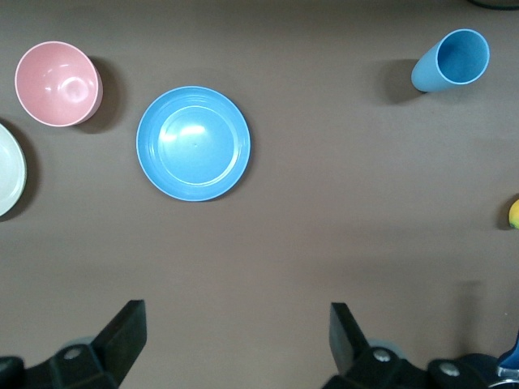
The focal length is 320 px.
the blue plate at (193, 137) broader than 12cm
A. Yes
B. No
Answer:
A
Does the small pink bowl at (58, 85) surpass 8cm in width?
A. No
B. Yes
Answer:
B
